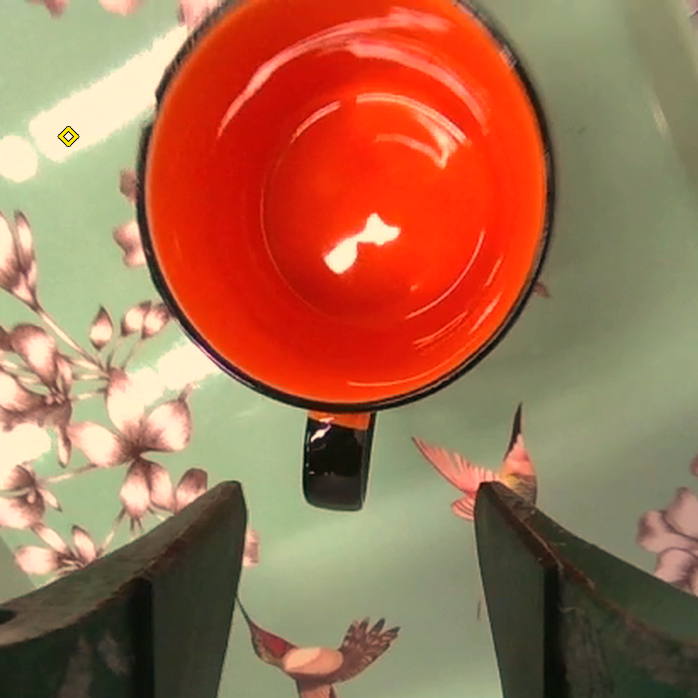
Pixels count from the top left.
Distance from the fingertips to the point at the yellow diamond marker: 17 cm.
